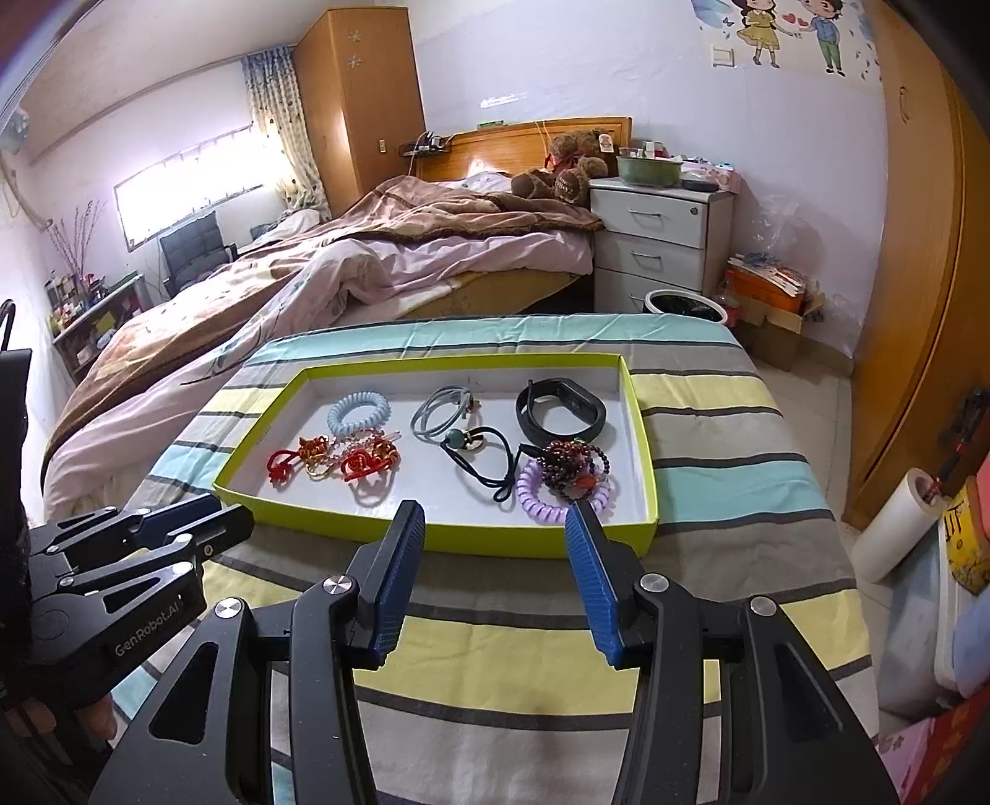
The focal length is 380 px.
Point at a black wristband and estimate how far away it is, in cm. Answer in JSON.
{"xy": [579, 400], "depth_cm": 26.3}
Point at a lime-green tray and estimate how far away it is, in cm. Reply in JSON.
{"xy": [451, 504], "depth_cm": 22.5}
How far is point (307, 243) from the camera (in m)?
1.56
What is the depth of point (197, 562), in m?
0.11
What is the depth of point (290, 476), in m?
0.26
